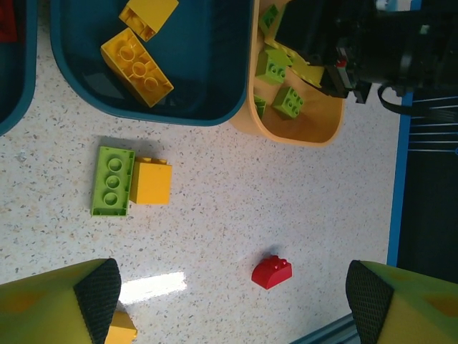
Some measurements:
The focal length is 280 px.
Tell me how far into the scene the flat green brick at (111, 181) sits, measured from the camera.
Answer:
0.259 m
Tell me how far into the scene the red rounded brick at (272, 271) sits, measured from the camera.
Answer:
0.365 m
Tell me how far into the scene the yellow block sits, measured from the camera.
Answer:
0.258 m
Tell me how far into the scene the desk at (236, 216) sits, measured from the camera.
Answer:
0.358 m
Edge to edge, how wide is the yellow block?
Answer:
0.036 m
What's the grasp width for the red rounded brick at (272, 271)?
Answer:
0.054 m
